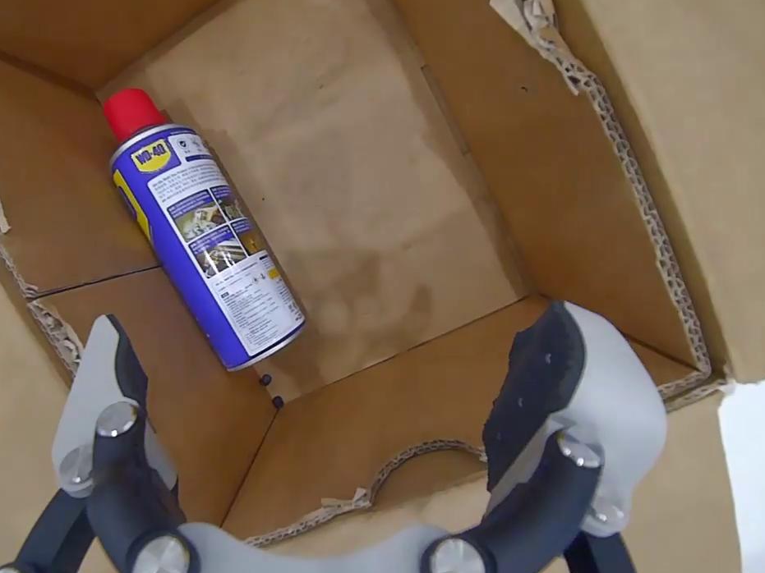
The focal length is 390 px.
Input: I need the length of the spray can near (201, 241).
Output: About 195 millimetres.
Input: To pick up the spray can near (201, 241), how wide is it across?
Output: About 63 millimetres.
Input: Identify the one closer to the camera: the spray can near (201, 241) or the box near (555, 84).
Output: The box.
